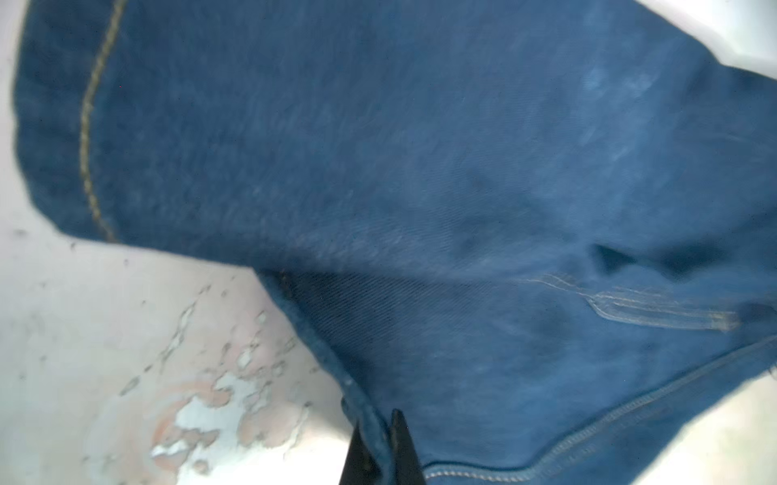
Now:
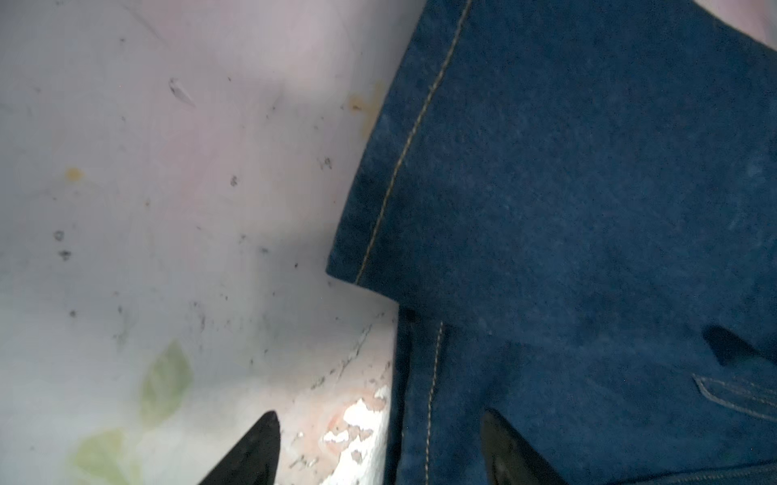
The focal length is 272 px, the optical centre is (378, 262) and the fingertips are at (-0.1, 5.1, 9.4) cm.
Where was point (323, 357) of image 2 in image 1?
[131, 353]
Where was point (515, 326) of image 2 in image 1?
[371, 257]
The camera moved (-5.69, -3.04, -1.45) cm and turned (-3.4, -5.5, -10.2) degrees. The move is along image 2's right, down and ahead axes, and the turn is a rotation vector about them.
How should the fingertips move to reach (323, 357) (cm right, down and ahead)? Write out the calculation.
Same point in image 1: (131, 353)
Lens distortion: small
With the camera's turn undone = (131, 353) rotated by (3.4, 5.5, 10.2) degrees = (168, 291)
Parallax in x = 168 - 323 = -155 px
Pixels from centre = 168 - 378 = -210 px
Depth = (focal length * move right - pixels from centre * move ahead) / parallax = (272 * (-5.69) - (-210) * (-1.45)) / (-155) = (-1547.68 - 304.5) / (-155) = -1852.18 / (-155) = 11.9 cm
Right of the camera ~ -2.4 cm
Down from the camera ~ 3.9 cm
From the fingertips = (right, down, depth) - fingertips = (-2.4, 3.9, 11.9) - (-0.1, 5.1, 9.4) = (-2.3, -1.2, 2.5) cm
Between the fingers? no
